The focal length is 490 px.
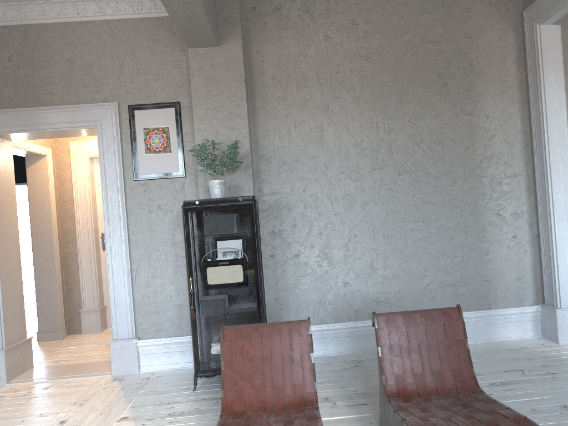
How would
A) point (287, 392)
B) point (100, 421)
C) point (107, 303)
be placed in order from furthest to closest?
point (107, 303) > point (100, 421) > point (287, 392)

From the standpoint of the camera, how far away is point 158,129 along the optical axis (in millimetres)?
4374

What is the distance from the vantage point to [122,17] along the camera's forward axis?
4361 mm

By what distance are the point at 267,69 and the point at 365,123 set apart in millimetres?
1010

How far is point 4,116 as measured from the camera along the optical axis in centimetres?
430

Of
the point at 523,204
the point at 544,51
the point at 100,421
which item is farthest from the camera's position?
the point at 523,204

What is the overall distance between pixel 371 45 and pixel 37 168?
4.15 m

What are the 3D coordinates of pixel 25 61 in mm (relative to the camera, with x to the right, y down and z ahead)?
(-2462, -1337, 4329)

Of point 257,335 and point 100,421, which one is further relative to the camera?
point 100,421

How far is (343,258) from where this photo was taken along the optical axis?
446 centimetres

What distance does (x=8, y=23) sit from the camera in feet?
14.2

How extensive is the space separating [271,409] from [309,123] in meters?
2.65

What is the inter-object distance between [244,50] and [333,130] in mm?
1078

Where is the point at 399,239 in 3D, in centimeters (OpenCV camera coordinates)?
(86, 24, 448)

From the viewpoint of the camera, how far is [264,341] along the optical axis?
2.69 m

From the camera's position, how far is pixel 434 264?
14.7 feet

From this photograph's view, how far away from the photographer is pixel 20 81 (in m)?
4.33

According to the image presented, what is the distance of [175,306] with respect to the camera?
438 centimetres

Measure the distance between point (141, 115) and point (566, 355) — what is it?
4.10m

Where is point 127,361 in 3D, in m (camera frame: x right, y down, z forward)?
(-1.56, 1.30, 4.32)

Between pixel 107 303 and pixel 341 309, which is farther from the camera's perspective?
pixel 107 303

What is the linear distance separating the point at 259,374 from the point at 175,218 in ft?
7.03

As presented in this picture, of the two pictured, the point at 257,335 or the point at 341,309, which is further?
the point at 341,309
